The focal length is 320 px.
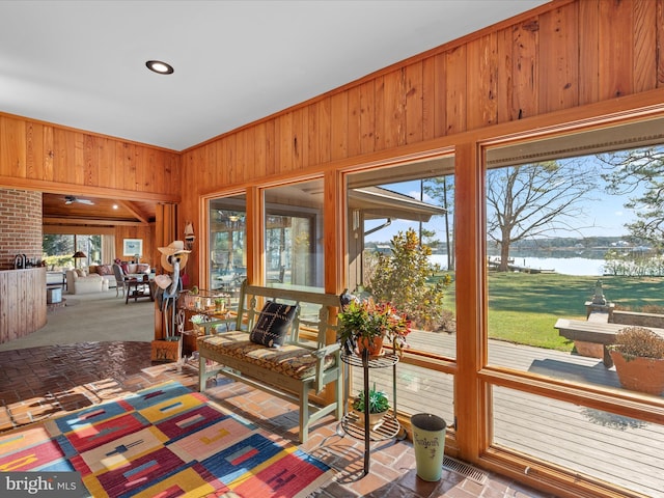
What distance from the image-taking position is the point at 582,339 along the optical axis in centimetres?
195

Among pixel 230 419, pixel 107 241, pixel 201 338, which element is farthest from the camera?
pixel 107 241

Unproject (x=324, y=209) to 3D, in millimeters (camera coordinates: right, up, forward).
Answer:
(-73, 373, 3027)

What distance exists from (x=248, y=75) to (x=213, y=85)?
0.39m

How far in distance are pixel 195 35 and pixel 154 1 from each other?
32cm

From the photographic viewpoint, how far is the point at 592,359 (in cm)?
191

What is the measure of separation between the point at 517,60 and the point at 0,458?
427 centimetres

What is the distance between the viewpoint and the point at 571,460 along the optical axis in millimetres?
1978

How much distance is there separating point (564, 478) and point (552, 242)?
1.41 m

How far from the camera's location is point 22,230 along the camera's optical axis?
596 cm

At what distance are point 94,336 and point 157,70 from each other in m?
4.82

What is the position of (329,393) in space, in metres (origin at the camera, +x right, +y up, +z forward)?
(-0.02, -1.29, 2.89)

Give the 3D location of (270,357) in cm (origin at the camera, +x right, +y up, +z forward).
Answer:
(-50, -88, 264)

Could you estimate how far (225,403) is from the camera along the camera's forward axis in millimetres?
3033

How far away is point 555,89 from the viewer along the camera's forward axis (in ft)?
6.04

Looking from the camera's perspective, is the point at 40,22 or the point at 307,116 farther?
the point at 307,116

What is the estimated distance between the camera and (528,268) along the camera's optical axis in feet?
7.05

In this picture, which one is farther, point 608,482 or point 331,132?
point 331,132

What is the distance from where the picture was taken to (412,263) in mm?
2656

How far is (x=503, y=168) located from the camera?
86.5 inches

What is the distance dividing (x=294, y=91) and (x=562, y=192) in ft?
7.28

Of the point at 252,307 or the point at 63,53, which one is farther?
the point at 252,307

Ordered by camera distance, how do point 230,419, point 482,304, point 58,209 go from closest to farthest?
1. point 482,304
2. point 230,419
3. point 58,209
